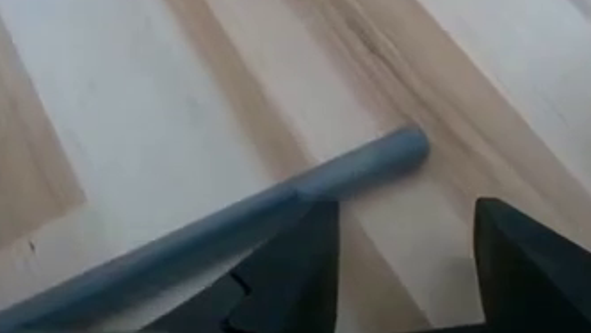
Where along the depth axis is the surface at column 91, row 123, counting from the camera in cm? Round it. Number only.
12

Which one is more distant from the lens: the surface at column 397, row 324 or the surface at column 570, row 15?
surface at column 570, row 15

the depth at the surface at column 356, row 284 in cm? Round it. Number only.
10

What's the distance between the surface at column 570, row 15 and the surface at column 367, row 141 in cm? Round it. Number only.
6

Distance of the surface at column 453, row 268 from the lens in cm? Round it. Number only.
10

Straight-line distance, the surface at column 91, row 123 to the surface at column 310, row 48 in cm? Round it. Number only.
5

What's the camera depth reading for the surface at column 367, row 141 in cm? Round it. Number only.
11

